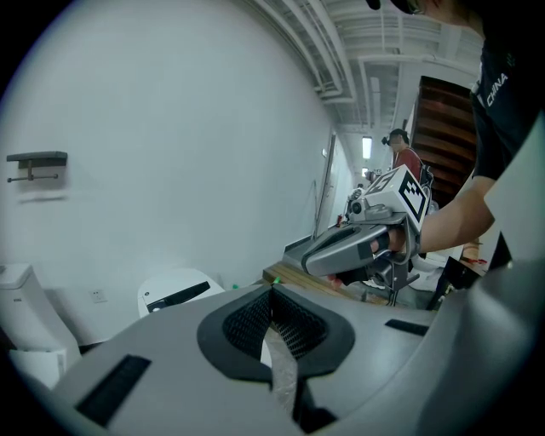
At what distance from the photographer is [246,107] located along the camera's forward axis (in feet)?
2.28

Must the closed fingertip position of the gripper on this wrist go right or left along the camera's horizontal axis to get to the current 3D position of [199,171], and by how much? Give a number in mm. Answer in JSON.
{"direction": "left", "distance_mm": 389}

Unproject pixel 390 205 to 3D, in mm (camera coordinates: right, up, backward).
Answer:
(148, 17, -126)

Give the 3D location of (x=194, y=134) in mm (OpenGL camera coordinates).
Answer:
(-393, 432, -534)

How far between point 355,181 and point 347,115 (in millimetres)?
2843

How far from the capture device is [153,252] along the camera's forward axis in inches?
19.81

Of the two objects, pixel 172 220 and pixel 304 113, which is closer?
pixel 172 220

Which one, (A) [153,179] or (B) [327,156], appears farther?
(B) [327,156]

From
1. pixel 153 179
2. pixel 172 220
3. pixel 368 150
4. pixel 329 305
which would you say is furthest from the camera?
pixel 368 150

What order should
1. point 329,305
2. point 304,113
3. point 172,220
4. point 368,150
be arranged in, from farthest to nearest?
1. point 368,150
2. point 304,113
3. point 172,220
4. point 329,305

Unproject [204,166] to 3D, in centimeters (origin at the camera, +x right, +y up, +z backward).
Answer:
(-36.1, 28.6, -62.6)

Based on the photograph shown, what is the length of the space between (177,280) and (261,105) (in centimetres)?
124.2

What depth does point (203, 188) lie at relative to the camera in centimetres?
65.2

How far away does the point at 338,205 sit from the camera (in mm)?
3314

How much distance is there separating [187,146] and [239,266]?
3.001 feet

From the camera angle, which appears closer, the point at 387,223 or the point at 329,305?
the point at 329,305

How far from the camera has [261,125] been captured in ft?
2.71

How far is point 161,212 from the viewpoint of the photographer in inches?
20.04

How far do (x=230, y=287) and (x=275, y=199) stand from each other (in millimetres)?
858

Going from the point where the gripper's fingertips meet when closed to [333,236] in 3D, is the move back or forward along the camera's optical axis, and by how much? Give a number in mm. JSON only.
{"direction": "forward", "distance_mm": 49}

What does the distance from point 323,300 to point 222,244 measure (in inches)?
33.66

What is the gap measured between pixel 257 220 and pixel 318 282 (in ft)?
2.91

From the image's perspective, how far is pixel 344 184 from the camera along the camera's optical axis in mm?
3452

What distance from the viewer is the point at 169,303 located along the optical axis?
0.39m

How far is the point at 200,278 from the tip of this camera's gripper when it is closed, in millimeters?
651

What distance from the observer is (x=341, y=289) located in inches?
42.63

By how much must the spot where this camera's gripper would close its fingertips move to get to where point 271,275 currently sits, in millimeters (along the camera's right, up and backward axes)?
(-9, -526, -1144)
